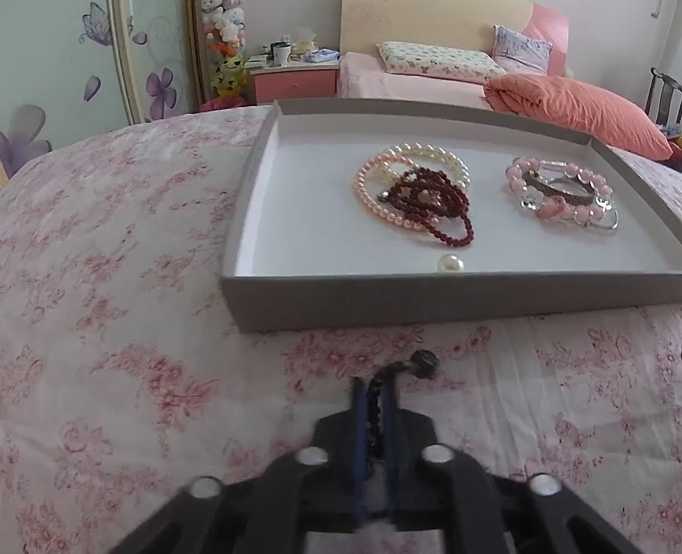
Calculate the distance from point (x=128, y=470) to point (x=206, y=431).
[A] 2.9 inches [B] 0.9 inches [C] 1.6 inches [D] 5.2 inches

[C] 1.6 inches

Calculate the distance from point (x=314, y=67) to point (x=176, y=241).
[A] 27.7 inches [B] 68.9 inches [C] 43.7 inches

[B] 68.9 inches

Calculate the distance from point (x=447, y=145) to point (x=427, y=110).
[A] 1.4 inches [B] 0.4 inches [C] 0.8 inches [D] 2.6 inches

[A] 1.4 inches

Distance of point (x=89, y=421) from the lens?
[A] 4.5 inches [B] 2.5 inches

[A] 4.5 inches

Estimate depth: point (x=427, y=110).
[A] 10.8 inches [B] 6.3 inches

[A] 10.8 inches

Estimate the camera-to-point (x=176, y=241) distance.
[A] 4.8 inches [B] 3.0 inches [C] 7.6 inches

[C] 7.6 inches

